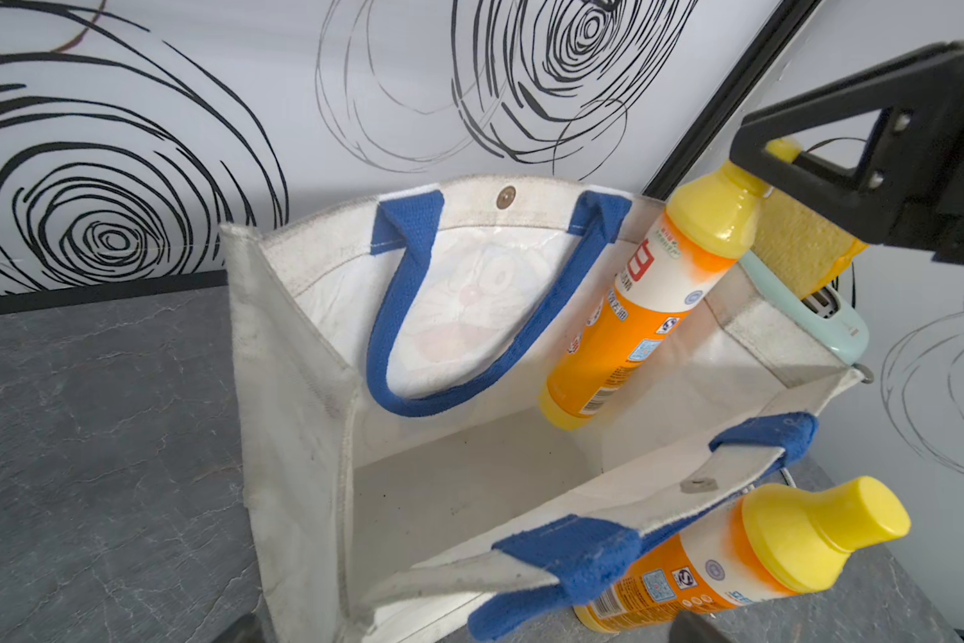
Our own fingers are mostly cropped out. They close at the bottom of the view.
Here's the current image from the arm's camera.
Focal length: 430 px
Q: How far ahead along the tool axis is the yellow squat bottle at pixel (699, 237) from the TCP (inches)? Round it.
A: 8in
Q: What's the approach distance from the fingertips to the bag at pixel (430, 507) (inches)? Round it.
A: 9in
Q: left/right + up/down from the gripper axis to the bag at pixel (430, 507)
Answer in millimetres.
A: Left 31mm, then down 167mm
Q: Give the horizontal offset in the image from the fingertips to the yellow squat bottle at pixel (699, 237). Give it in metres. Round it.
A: Right 0.13m
